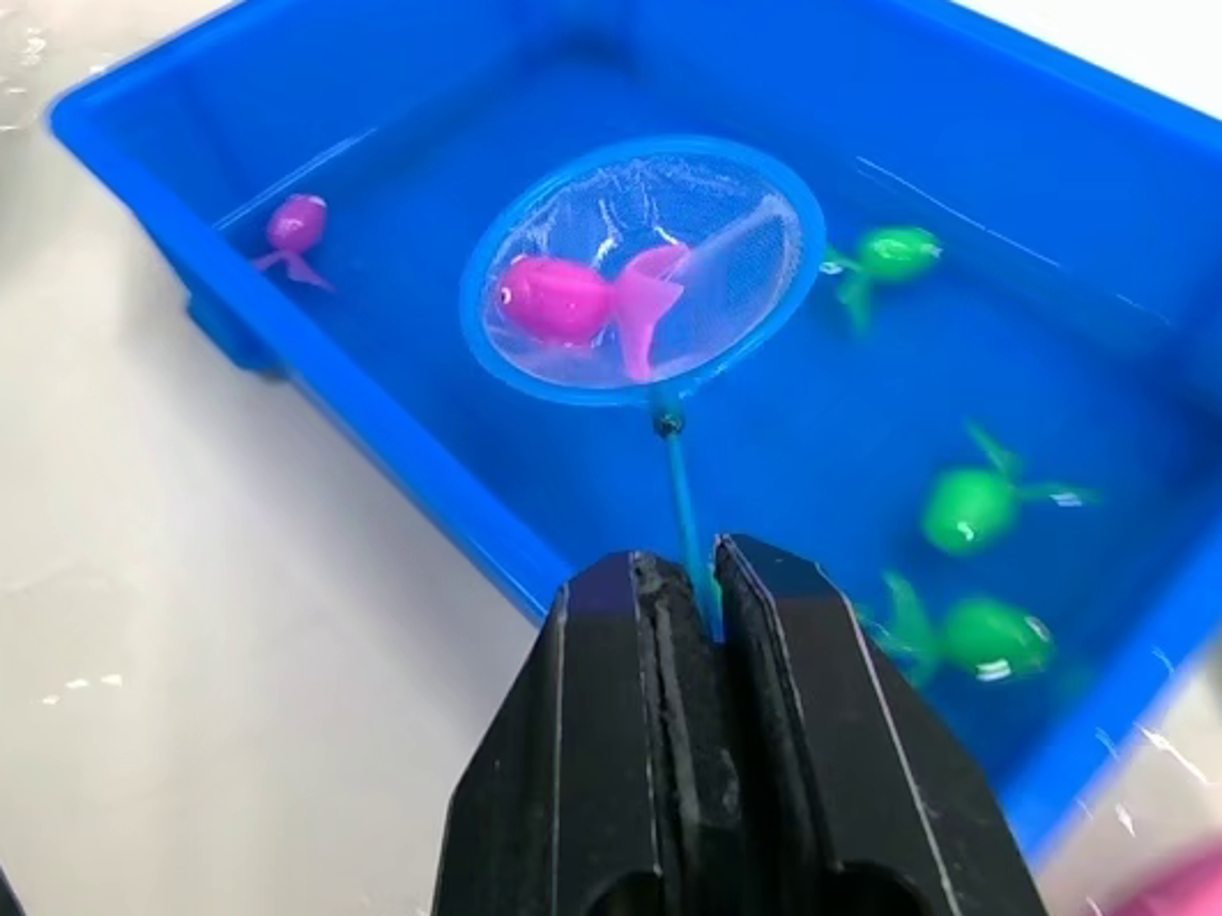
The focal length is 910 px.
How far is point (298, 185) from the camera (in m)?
0.303
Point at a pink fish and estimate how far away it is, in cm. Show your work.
Position in the image: (298, 224)
Edge pixels: (292, 280), (319, 199)
Apparent size = √((319 − 292)² + (280 − 199)²) = 85 px
Physical size ≈ 2.8 cm
Depth = focal length × physical size / apparent size = 910 × 2.8 / 85 = 30.0 cm
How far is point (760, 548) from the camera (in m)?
0.085
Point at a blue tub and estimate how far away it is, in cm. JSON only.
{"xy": [1135, 314], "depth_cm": 24.0}
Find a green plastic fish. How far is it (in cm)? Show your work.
Position in the image: (896, 256)
Edge pixels: (838, 295), (913, 227)
Apparent size = √((913 − 838)² + (295 − 227)²) = 101 px
Physical size ≈ 3.0 cm
Depth = focal length × physical size / apparent size = 910 × 3.0 / 101 = 27.0 cm
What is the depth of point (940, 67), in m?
0.241
